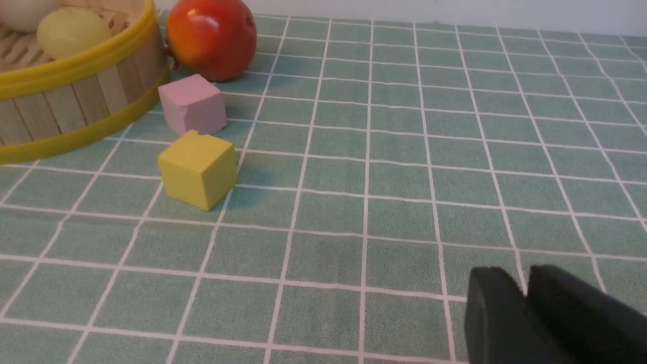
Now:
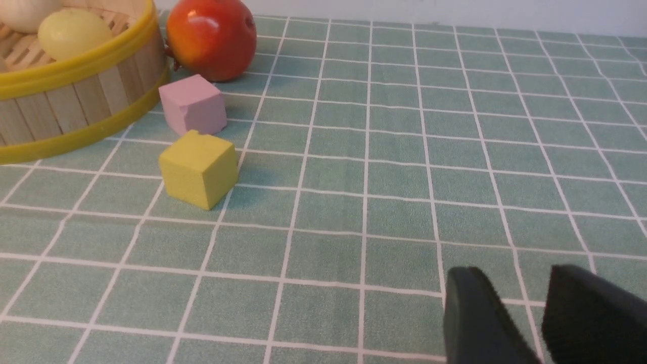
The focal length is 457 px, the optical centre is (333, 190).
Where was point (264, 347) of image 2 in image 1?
[263, 350]
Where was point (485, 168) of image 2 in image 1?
[487, 168]
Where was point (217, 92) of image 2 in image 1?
[217, 91]
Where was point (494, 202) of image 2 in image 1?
[496, 203]
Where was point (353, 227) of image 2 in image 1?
[354, 228]
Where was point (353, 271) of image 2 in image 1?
[353, 273]
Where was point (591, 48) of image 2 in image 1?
[593, 48]
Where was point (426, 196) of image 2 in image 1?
[428, 197]
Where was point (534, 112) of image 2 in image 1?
[536, 112]
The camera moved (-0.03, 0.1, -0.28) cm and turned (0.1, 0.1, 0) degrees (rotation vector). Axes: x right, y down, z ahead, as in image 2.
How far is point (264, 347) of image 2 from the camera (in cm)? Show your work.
In image 1: (263, 350)
Lens distortion: small
Corrected for the turn = (263, 350) rotated by (-0.1, -0.1, 0) degrees = (262, 351)
Disparity in y = 351 - 347 = 4 px, too small to triangulate
Depth by eye: about 24.2 cm
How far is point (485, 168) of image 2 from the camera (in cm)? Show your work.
In image 1: (487, 168)
Lens distortion: small
Corrected for the turn = (487, 168) rotated by (-0.1, -0.1, 0) degrees = (486, 169)
Disparity in x = 486 - 485 = 1 px, too small to triangulate
Depth by eye: about 35.7 cm
